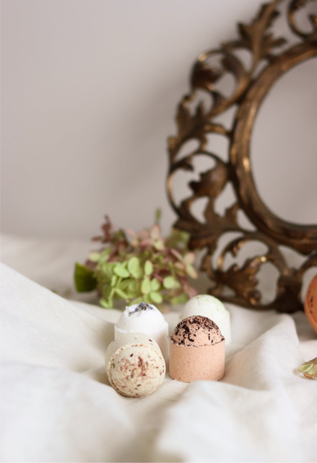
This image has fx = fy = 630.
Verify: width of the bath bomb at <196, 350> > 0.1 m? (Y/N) N
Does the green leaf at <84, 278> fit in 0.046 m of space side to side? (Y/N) Y
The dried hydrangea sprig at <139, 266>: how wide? 0.089 m
